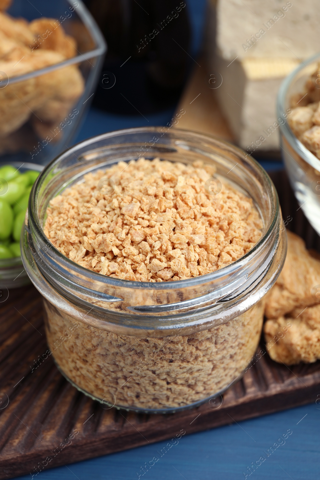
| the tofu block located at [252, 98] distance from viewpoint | 36.0 cm |
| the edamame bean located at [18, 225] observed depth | 28.9 cm |
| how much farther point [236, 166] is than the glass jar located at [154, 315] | 5.0 cm |
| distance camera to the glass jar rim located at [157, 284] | 21.2 cm |
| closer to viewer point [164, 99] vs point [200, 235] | point [200, 235] |
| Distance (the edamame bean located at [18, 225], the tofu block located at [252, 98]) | 14.1 cm |
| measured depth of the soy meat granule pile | 23.3 cm |
